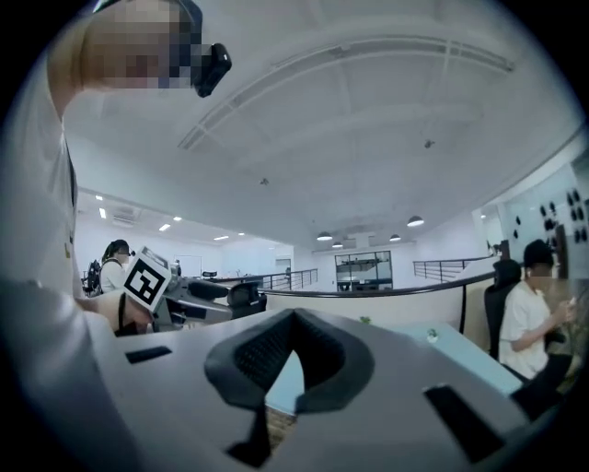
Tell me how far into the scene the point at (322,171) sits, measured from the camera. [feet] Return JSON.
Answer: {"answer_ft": 10.9}
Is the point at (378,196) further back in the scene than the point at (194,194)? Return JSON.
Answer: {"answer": true}
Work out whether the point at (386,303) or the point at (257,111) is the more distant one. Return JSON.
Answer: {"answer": "point at (257,111)"}
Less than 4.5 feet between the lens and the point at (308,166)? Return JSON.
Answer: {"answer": false}
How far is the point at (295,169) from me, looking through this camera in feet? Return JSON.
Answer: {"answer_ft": 10.7}
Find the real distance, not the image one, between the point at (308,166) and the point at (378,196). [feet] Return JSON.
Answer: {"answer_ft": 9.2}
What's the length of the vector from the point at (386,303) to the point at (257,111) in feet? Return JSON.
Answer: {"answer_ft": 9.8}
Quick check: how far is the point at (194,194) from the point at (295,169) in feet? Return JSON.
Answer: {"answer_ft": 7.8}
